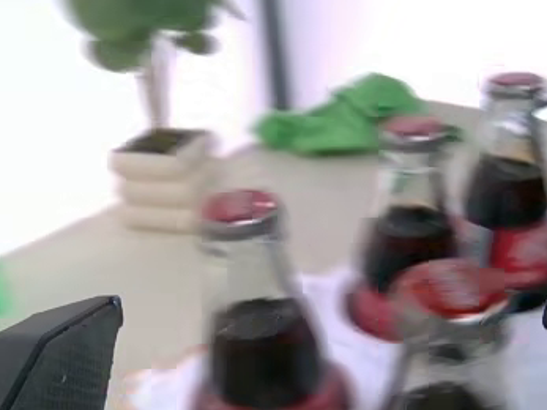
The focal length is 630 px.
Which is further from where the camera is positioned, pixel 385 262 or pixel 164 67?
pixel 164 67

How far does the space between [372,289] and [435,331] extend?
0.13 m

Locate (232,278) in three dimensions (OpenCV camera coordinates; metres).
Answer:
(-0.014, 0.025, 0.213)

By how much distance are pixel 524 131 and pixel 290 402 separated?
18.3 centimetres

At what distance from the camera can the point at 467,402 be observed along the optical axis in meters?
0.16

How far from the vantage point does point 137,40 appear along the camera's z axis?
538 mm

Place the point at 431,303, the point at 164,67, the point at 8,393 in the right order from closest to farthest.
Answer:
the point at 8,393, the point at 431,303, the point at 164,67

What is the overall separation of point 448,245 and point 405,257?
2.2 centimetres

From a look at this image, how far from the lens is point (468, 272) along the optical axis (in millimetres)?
169

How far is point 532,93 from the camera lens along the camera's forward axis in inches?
12.02

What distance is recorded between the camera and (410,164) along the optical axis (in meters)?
0.27

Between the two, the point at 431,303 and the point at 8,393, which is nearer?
the point at 8,393

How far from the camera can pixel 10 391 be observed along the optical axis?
6.6cm

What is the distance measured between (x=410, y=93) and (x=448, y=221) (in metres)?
0.58

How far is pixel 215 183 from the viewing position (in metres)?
0.68

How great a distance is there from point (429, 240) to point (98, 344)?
206 mm

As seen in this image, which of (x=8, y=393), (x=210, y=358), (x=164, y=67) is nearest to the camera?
(x=8, y=393)

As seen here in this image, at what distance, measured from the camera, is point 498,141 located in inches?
12.45

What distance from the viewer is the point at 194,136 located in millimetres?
651

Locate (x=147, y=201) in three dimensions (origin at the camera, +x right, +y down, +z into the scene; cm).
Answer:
(-12.6, -0.3, 63.2)

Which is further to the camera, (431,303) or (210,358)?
(210,358)

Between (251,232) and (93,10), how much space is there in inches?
15.60

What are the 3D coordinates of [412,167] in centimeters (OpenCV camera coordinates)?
(5.8, -1.5, 26.5)
